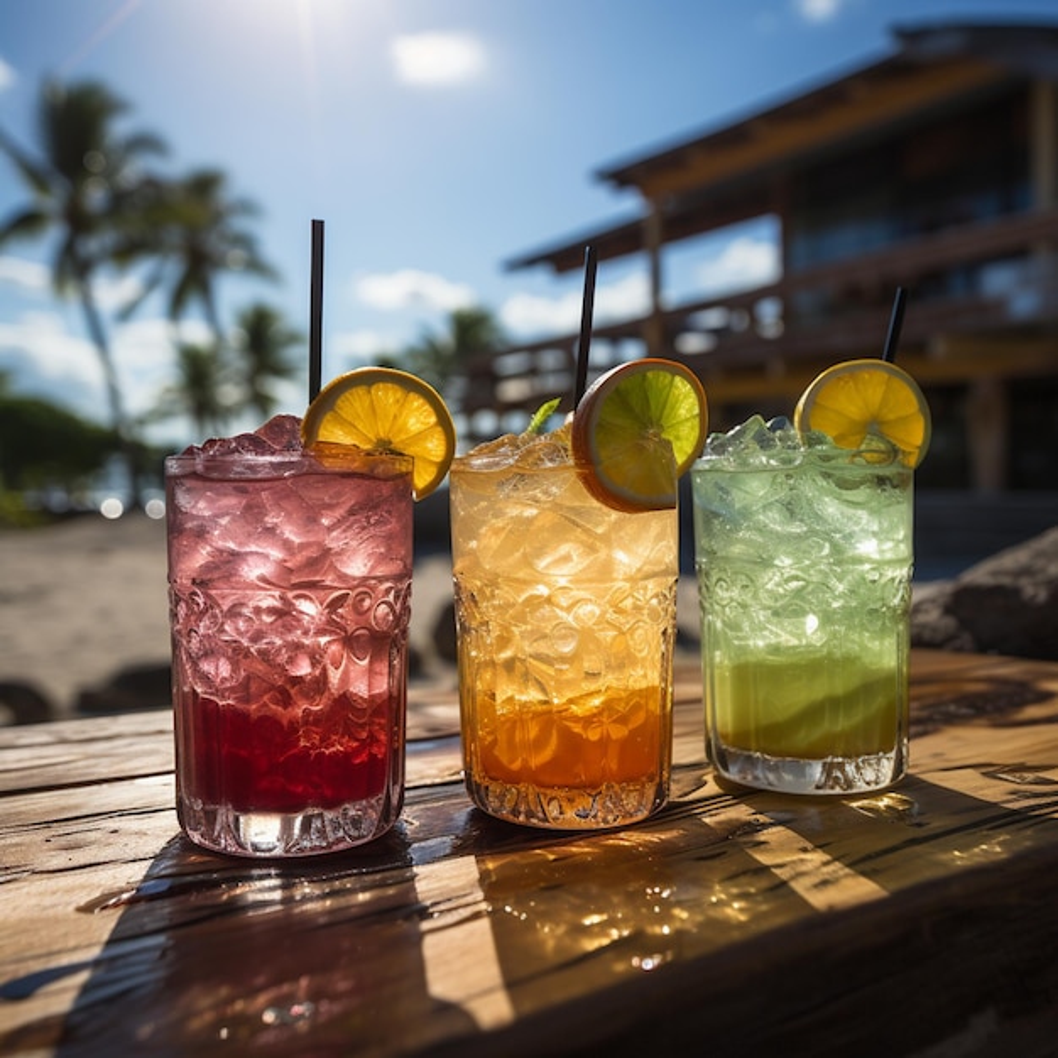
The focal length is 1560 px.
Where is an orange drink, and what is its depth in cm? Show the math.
Location: (570, 616)
Edge pixels: (556, 825), (604, 376)
Size in pixels = sqrt((604 - 556)**2 + (825 - 376)**2) = 452 px
Actual size ~ 15.1 cm
Distance = focal length * actual size / size in pixels = 1560 * 15.1 / 452 = 52.1 cm
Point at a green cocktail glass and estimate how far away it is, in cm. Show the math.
Location: (803, 609)
Edge pixels: (790, 426), (817, 791)
Size in pixels = sqrt((817 - 790)**2 + (791 - 426)**2) = 366 px
Actual size ~ 13.0 cm
Distance = focal length * actual size / size in pixels = 1560 * 13.0 / 366 = 55.4 cm
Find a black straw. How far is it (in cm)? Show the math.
Location: (316, 313)
Edge pixels: (310, 403), (318, 220)
Size in pixels = sqrt((318 - 310)**2 + (403 - 220)**2) = 183 px
Actual size ~ 6.0 cm
Distance = focal length * actual size / size in pixels = 1560 * 6.0 / 183 = 51.1 cm
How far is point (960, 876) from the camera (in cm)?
45.4
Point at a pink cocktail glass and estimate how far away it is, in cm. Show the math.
Location: (288, 643)
Edge pixels: (288, 416), (291, 852)
Size in pixels = sqrt((291 - 288)**2 + (852 - 416)**2) = 436 px
Actual size ~ 13.8 cm
Distance = focal length * actual size / size in pixels = 1560 * 13.8 / 436 = 49.4 cm
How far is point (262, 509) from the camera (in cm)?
49.2
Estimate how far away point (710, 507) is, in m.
0.56
